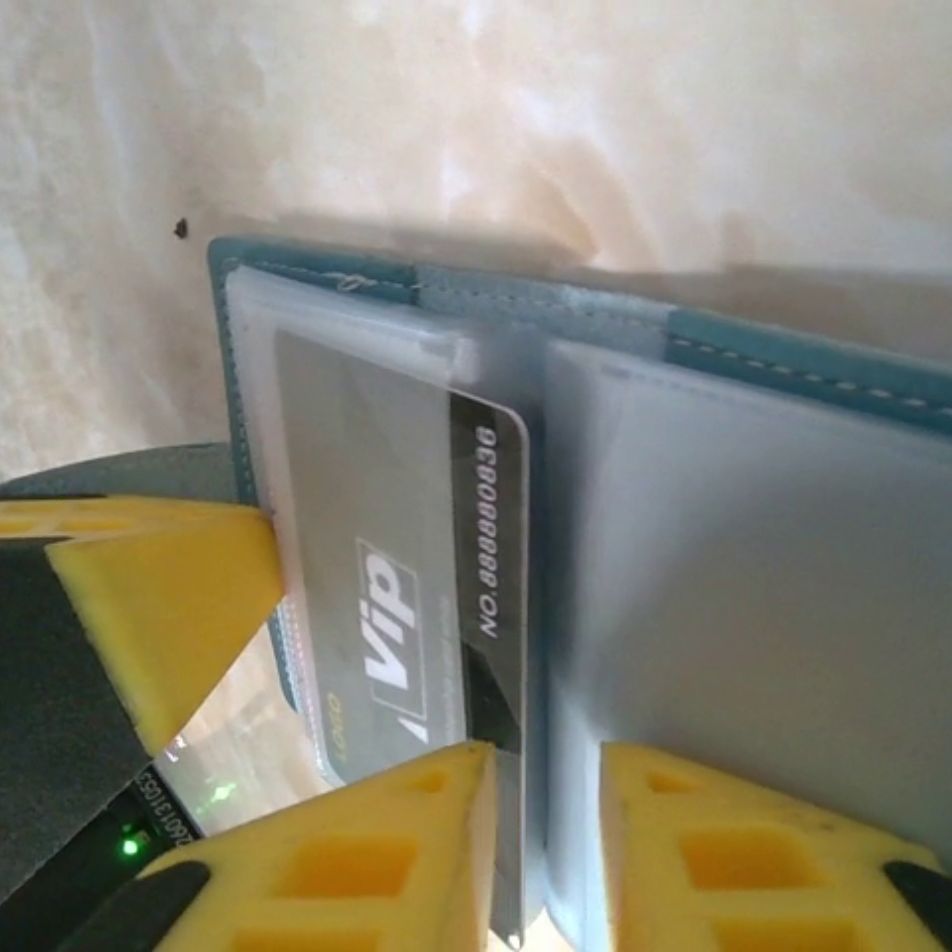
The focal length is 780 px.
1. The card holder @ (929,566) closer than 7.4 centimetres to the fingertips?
Yes.
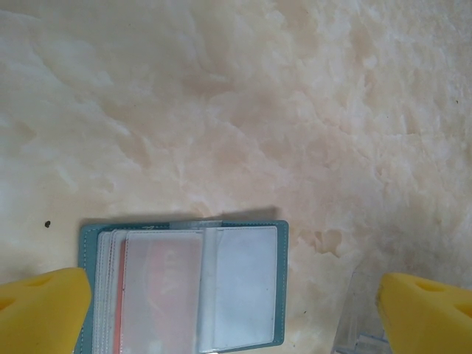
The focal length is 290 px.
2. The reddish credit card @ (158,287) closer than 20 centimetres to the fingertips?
Yes.
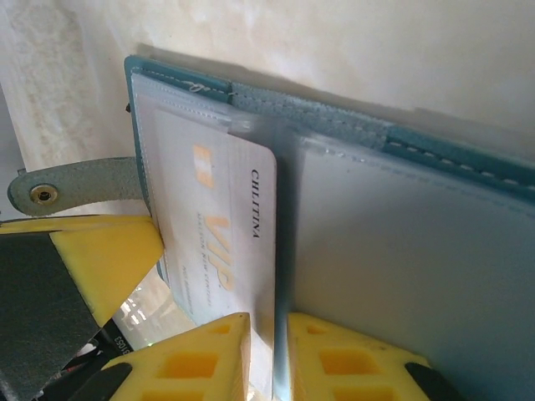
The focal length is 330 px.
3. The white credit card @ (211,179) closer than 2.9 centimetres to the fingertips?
No.
